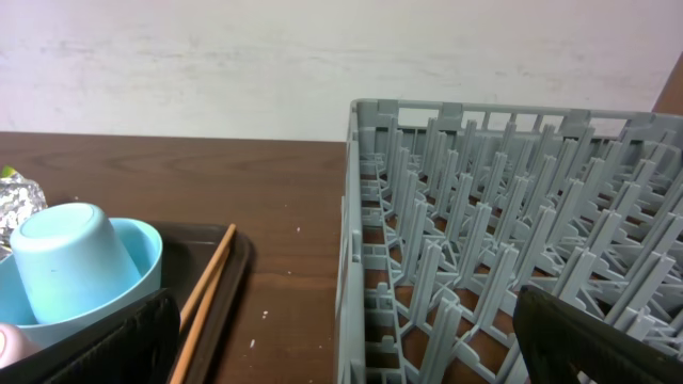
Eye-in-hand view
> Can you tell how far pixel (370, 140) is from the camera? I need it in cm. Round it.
53 cm
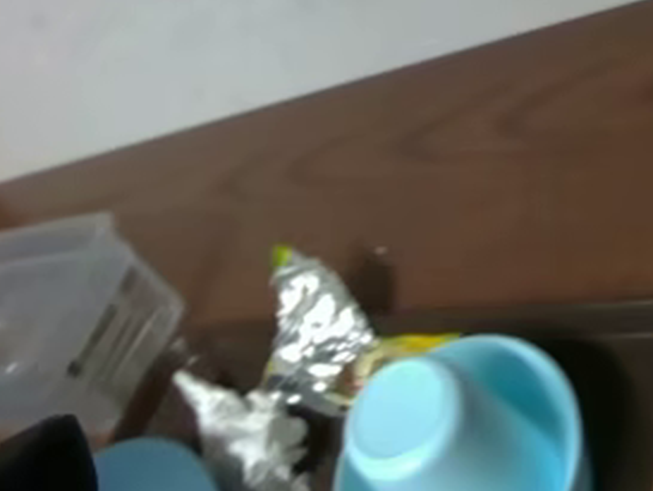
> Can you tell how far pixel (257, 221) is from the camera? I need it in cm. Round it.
65 cm
